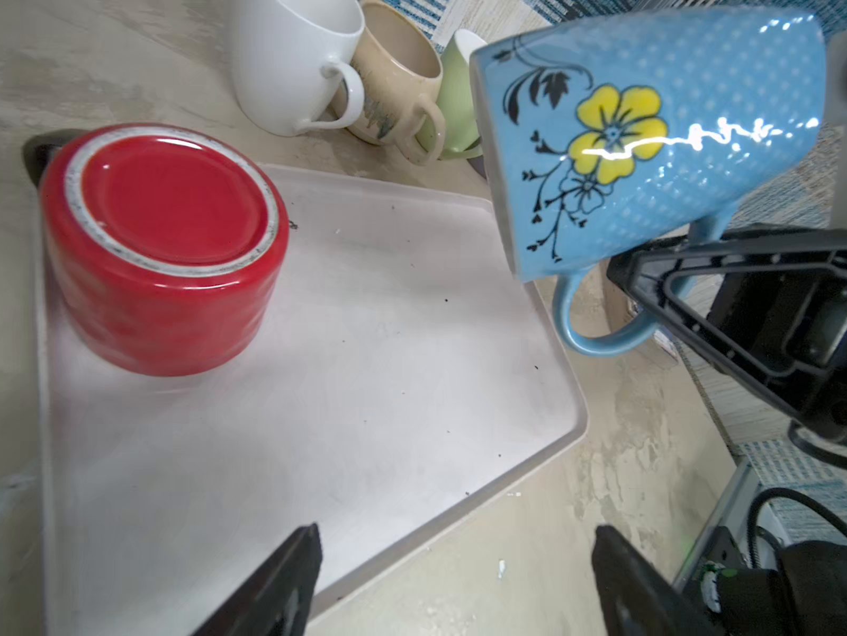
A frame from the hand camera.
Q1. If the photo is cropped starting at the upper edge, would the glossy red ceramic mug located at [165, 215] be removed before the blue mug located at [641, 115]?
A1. no

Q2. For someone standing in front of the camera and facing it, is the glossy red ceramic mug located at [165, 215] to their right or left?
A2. right

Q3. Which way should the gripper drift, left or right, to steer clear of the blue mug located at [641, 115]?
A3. left

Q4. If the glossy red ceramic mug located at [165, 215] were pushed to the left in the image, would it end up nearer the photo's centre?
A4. no

